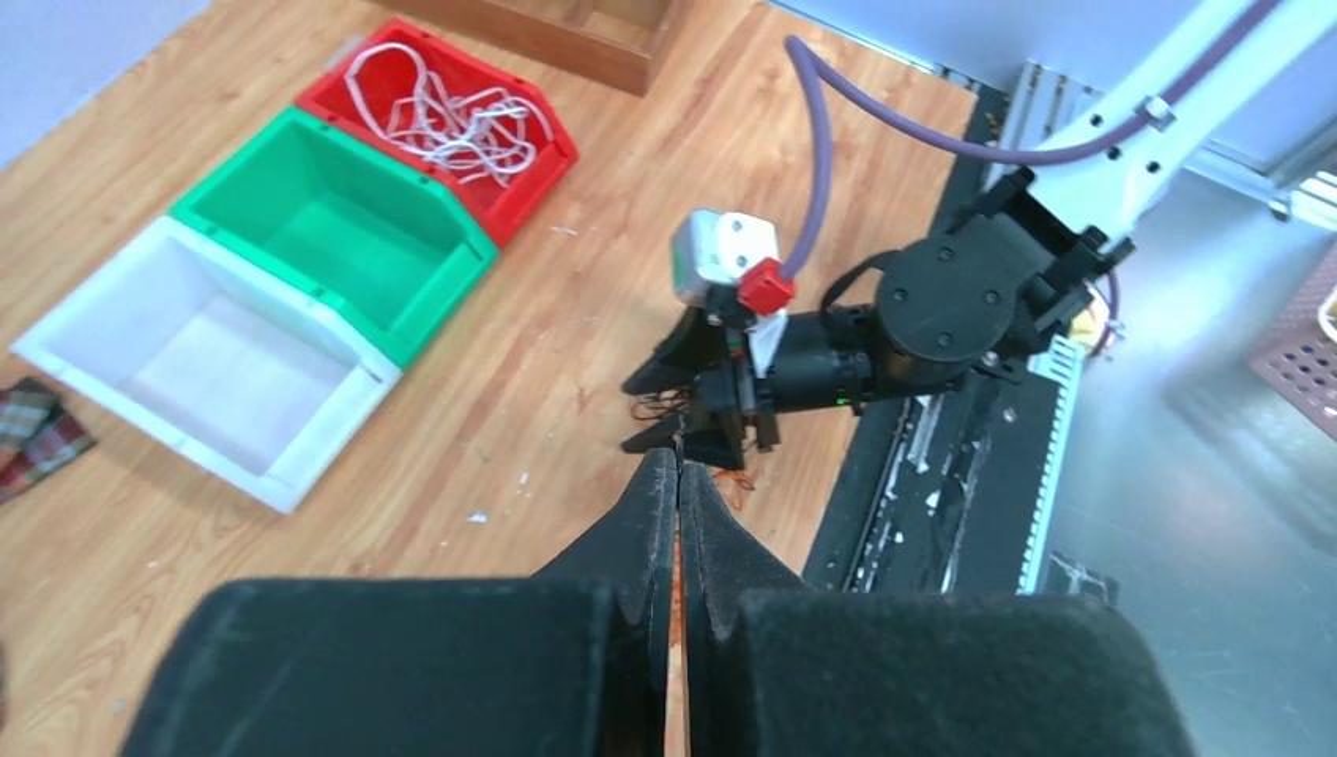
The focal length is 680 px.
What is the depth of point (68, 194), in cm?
53.6
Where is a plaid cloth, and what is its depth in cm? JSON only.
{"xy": [57, 440], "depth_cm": 45.8}
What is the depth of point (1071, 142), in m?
0.32
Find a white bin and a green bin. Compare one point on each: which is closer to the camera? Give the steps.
White bin: pixel (183, 338), depth ≈ 50.0 cm
Green bin: pixel (327, 213), depth ≈ 55.8 cm
Compare the depths: 50.0 < 55.8
Closer: white bin
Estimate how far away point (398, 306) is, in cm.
53.4
